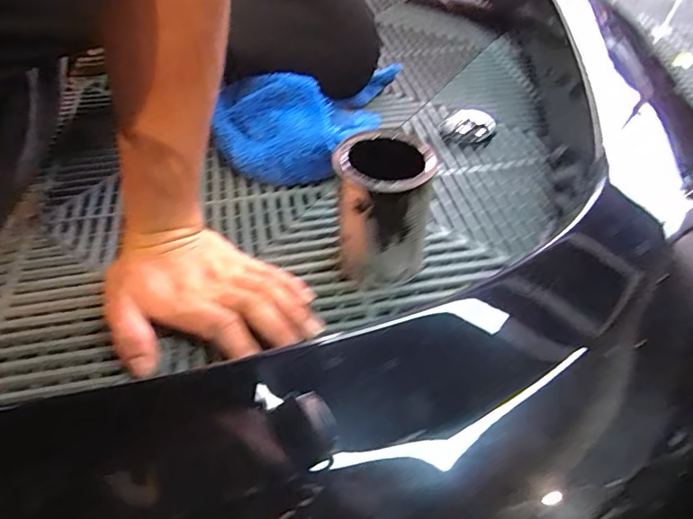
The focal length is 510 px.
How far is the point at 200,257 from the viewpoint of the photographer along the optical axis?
39.1 centimetres

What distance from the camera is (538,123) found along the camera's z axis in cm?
56.4

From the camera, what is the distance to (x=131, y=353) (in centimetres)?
35.0

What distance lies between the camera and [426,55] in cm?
71.2

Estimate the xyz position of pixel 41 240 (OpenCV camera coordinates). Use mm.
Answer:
(-271, -17, 451)

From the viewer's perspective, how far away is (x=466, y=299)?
0.397 meters

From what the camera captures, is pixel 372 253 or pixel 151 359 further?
pixel 372 253

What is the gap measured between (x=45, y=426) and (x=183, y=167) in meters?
0.219

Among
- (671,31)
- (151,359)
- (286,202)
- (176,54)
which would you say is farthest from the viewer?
(671,31)

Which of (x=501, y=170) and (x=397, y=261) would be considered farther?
(x=501, y=170)

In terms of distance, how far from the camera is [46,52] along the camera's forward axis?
1.154 feet

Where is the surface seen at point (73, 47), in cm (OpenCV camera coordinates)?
(-19.1, -14.9, 35.0)

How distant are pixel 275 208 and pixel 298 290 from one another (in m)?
0.117

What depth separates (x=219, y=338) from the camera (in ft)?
1.136

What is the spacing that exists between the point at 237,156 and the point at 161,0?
0.742 ft

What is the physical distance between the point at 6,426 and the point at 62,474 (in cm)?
5.5

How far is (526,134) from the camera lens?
558 mm

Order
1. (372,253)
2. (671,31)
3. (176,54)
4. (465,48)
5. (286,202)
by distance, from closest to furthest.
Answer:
(176,54), (372,253), (286,202), (465,48), (671,31)

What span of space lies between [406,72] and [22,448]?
58.0 cm

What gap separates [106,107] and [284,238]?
1.179ft

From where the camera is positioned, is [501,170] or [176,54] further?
[501,170]

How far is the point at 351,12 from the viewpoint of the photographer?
1.716ft

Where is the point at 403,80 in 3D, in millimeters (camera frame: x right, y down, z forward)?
(75, -234, 651)
